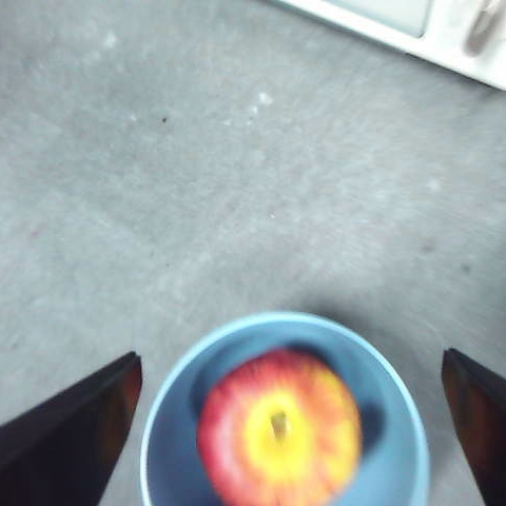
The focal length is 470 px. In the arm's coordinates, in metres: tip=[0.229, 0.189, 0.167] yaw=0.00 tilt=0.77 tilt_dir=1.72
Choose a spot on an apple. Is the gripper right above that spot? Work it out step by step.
Apple: at (280, 428)
Going straight down, the gripper lands at: (318, 395)
Error right in the image ~ -0.016 m
Error up in the image ~ -0.013 m
Image right, in the arm's axes = (cos(yaw), sin(yaw)) = (cos(0.00), sin(0.00)) = (1.000, 0.000)
Image up, in the arm's axes = (-sin(yaw), cos(yaw)) = (0.000, 1.000)
Move = error right * image right + error up * image up = -0.016 * (1.000, 0.000) + (-0.013) * (0.000, 1.000) = (-0.016, -0.013) m
Target = tip + move = (0.229, 0.189) + (-0.016, -0.013) = (0.213, 0.176) m
Length of the move = sqrt((-0.016)**2 + (-0.013)**2) = 0.021 m
Lined up (within 0.02 m)? 0.021 >= 0.02, so no
